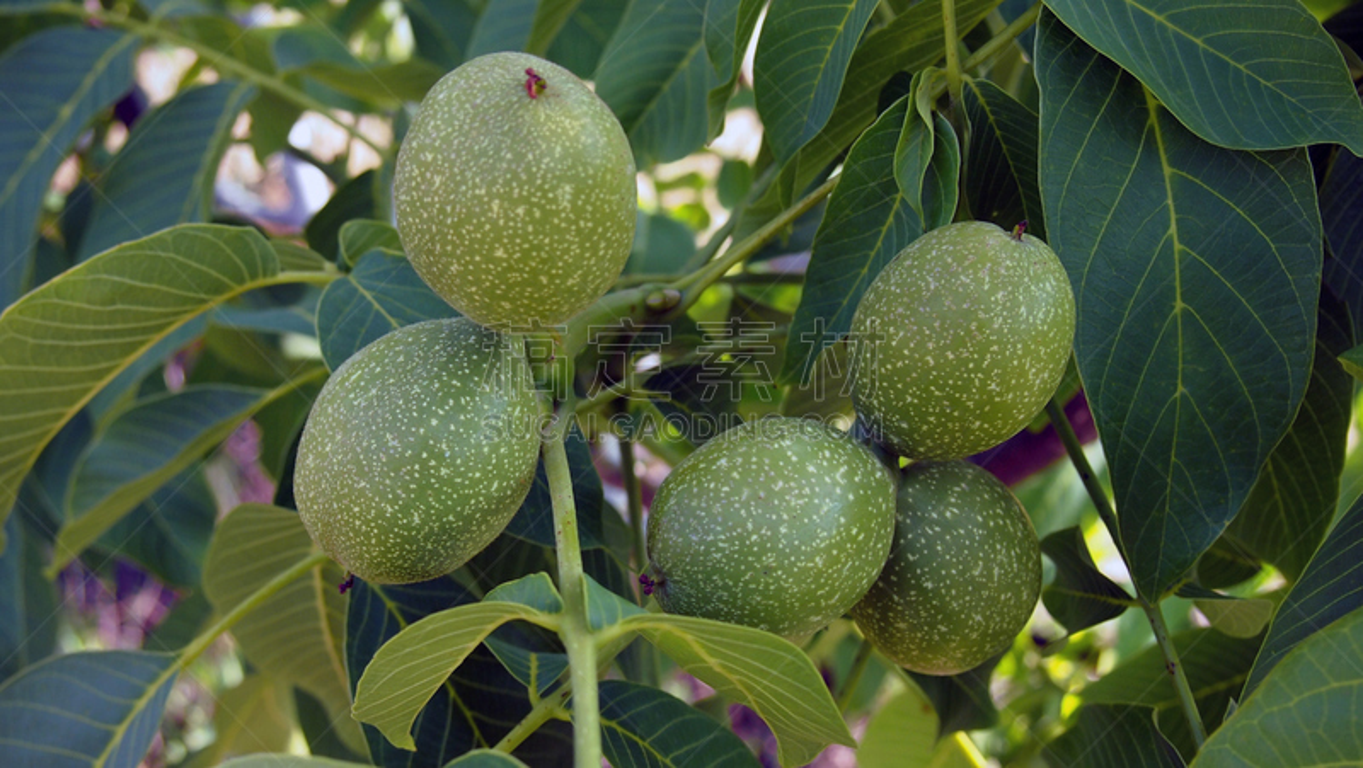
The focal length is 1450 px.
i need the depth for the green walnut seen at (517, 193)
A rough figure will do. Maybe 25 centimetres.
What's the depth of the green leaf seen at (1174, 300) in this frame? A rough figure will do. Its depth is about 28 centimetres.
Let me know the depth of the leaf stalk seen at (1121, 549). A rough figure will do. I'd say 28 centimetres.
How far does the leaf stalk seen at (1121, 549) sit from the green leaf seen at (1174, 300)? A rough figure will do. ~5 centimetres
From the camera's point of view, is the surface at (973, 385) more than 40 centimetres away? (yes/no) no
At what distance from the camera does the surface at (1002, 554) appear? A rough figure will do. The camera is 29 centimetres from the surface at (1002, 554).
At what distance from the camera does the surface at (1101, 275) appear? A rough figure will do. I'd estimate 28 centimetres.
